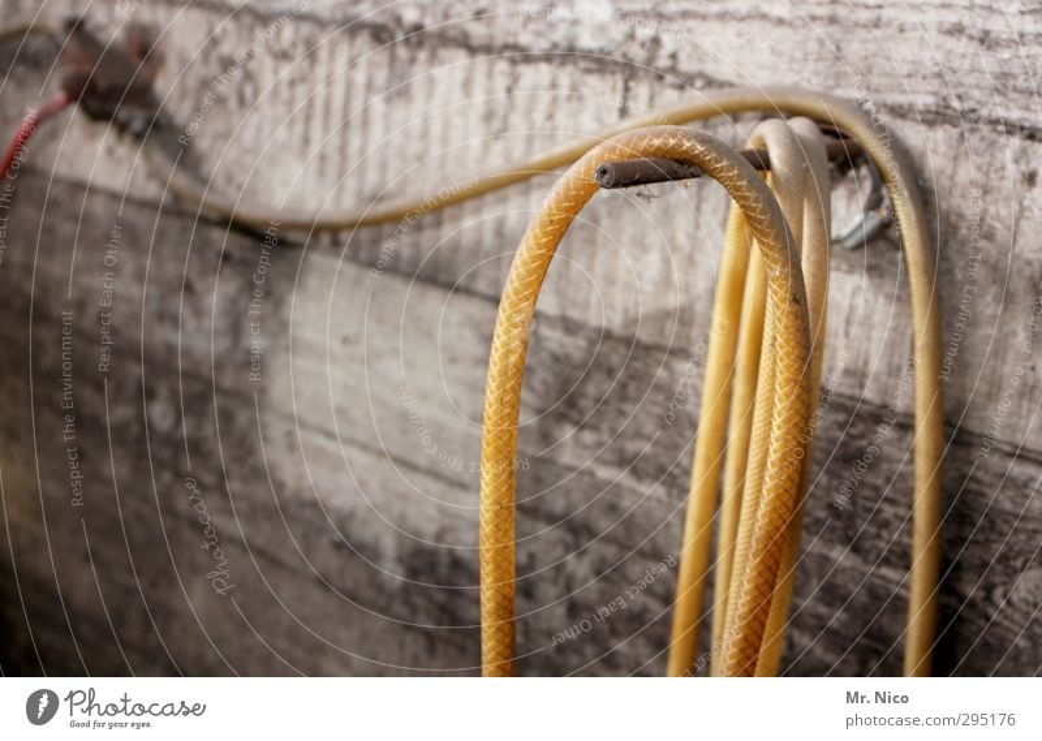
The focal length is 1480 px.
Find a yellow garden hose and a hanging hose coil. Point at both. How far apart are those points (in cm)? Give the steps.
Yellow garden hose: pixel (690, 113), depth ≈ 91.6 cm
Hanging hose coil: pixel (788, 406), depth ≈ 79.1 cm
Gap in the image plane ≈ 18.2 cm
Depth gap = 91.6 − 79.1 = 12.5 cm
Distance = √(gap in the image plane² + depth gap²) = √(18.2² + 12.5²) = 22.1 cm
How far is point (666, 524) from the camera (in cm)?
107.2
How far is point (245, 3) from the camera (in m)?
1.070
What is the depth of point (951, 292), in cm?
90.0
